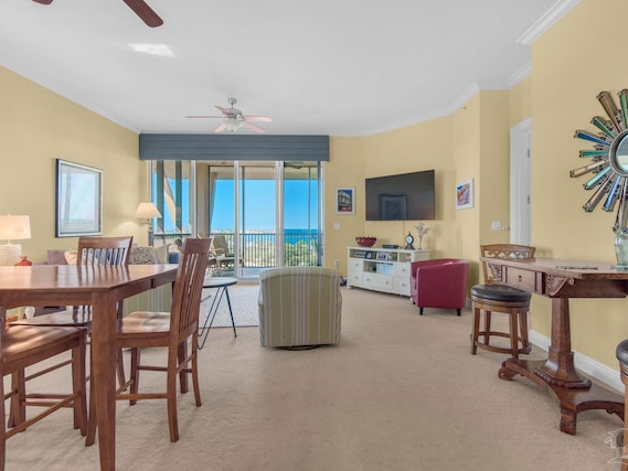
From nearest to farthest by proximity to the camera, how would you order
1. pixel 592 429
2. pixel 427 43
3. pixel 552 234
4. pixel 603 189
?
pixel 592 429 → pixel 603 189 → pixel 552 234 → pixel 427 43

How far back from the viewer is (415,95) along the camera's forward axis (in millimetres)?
4889

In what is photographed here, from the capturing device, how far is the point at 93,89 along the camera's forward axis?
4729mm

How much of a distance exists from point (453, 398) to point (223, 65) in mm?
3930

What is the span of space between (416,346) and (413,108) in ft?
12.5

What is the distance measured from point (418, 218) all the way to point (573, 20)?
10.8 ft

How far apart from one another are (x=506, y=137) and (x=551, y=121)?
1.45 m

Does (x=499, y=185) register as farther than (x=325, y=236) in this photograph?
No

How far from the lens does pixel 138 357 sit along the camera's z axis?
2218 millimetres

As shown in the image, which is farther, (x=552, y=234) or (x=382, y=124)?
(x=382, y=124)

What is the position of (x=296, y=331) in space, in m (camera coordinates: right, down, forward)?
(-0.15, 0.86, 3.13)

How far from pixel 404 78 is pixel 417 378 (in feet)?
11.5

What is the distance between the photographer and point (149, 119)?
6.01 meters

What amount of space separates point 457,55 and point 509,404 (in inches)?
133

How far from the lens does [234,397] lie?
7.48ft

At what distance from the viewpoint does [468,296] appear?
4.80 meters

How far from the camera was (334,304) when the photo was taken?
3.16 metres

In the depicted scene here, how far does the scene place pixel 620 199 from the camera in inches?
89.2

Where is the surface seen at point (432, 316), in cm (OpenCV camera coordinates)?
(148, 101, 435)

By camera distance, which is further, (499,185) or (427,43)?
(499,185)

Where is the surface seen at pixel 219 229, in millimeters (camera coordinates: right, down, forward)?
(-1896, -109, 7087)

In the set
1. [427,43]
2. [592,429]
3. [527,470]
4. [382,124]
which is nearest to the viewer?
[527,470]

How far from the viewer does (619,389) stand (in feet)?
7.42
